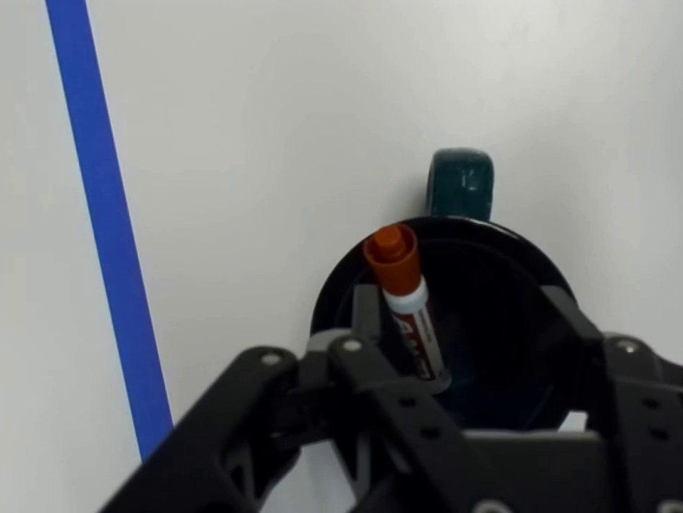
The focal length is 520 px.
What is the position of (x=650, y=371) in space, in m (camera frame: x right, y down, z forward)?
(0.067, 0.025, 0.111)

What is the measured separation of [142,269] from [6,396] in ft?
0.382

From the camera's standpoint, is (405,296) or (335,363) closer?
(335,363)

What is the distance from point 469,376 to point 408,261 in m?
0.079

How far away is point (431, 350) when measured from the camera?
212mm

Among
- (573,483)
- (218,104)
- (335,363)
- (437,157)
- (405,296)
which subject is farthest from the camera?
(218,104)

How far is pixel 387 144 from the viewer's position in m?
0.285

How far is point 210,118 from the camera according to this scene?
0.298 metres

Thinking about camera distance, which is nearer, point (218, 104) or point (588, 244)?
point (588, 244)

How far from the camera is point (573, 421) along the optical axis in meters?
0.277

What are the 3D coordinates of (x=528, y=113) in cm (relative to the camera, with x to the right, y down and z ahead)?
(10.0, -7.6, 27.5)

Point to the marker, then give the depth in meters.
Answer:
(425, 335), 0.207 meters

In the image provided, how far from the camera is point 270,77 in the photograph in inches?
11.51

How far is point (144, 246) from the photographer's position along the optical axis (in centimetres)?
30.6

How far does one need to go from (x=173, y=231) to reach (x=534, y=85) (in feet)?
0.706

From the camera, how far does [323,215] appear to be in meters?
0.292

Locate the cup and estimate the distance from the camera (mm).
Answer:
(469, 227), 190 mm

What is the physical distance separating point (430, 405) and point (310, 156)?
0.216 meters

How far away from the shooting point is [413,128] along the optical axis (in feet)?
0.929
